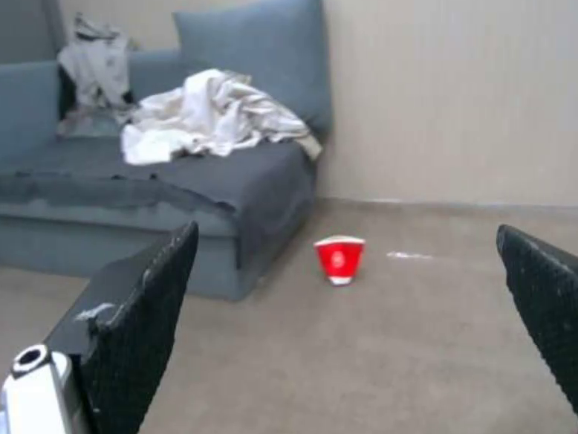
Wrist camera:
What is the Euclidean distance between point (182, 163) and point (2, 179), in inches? 25.7in
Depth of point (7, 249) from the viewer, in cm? 141.3cm
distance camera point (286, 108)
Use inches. 58.7in
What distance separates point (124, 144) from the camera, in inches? 52.2in
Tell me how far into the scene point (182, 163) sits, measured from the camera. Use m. 1.195m
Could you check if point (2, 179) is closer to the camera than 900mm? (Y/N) N
